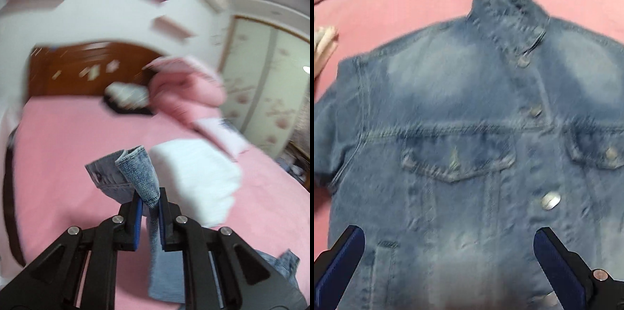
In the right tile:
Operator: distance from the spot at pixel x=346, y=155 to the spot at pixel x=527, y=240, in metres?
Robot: Measured point to point, the spot at pixel x=346, y=155 and the spot at pixel x=527, y=240 are 0.31m apart.
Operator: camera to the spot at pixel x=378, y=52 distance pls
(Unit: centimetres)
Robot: The depth of the spot at pixel x=378, y=52 is 37cm.
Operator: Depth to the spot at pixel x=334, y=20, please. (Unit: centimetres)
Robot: The estimated depth of the spot at pixel x=334, y=20 from the camera is 50cm.
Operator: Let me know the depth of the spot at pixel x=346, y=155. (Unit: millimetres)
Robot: The spot at pixel x=346, y=155 sits 314mm from the camera.
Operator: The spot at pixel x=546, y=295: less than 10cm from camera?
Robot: no
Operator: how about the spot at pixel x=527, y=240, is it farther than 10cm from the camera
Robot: yes
